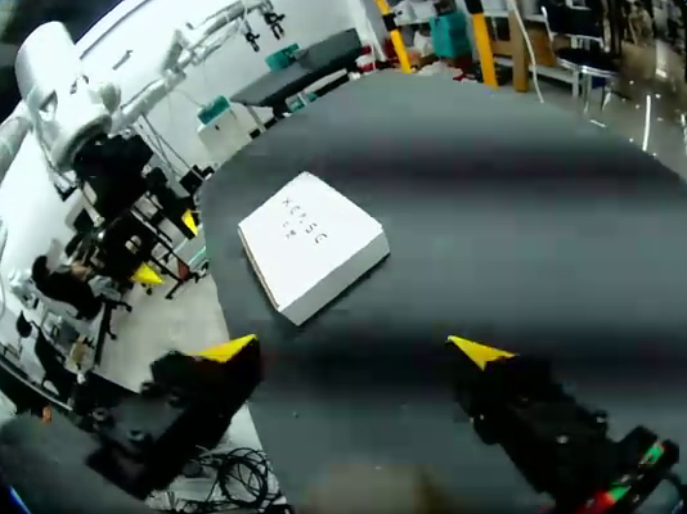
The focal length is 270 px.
In reality, the box near [310, 246] is 15.2 cm wide.
Relative to the camera, the box near [310, 246] sits at a depth of 31.7 cm.
